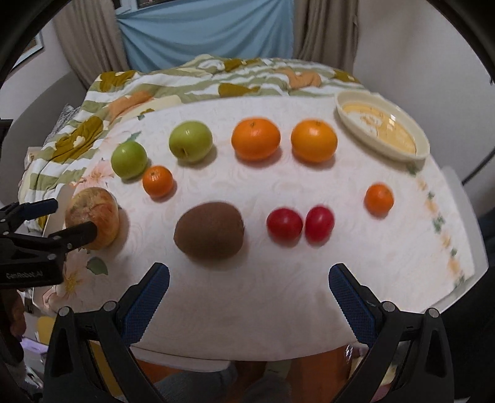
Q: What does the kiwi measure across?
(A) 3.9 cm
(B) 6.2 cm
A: (B) 6.2 cm
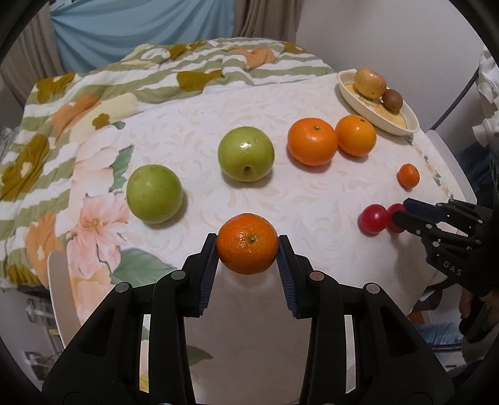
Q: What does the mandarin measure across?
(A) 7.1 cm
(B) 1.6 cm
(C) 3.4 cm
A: (C) 3.4 cm
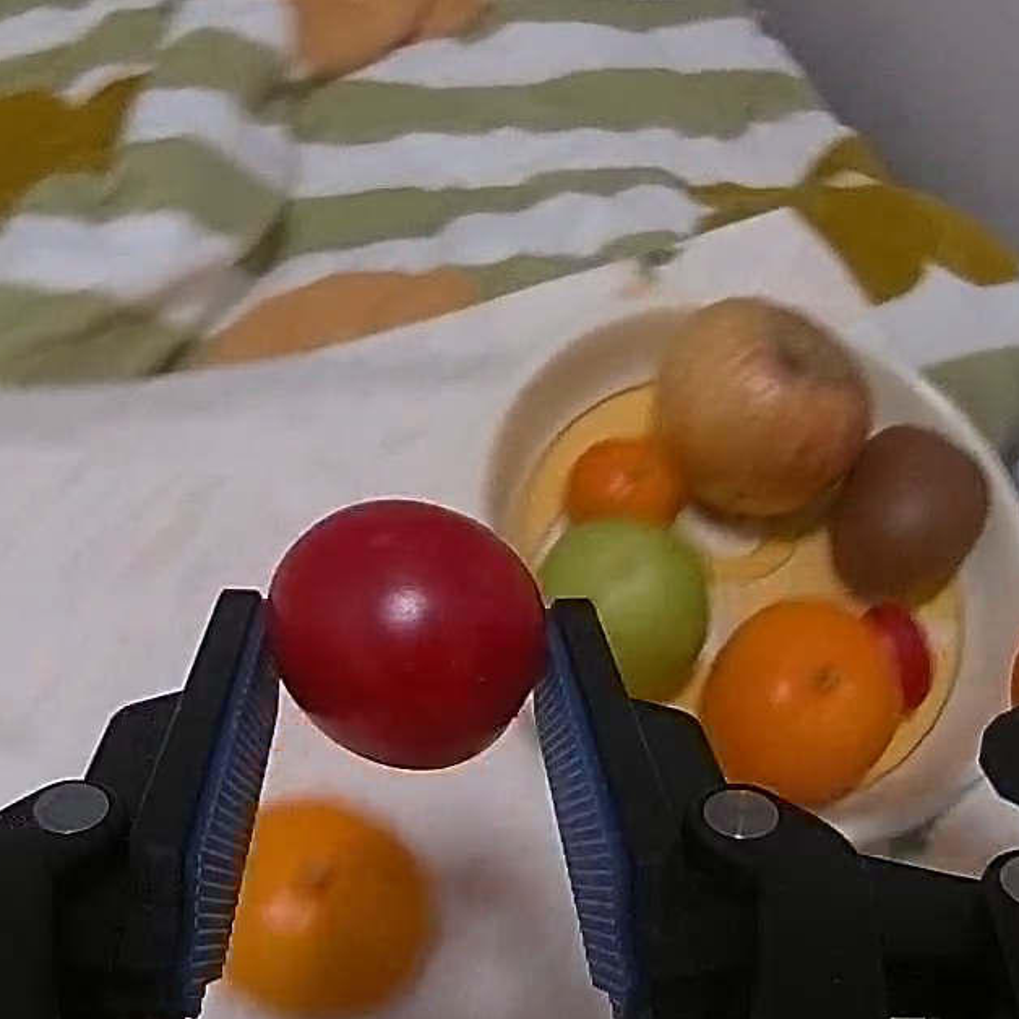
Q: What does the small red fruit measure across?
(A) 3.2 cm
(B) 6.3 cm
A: (A) 3.2 cm
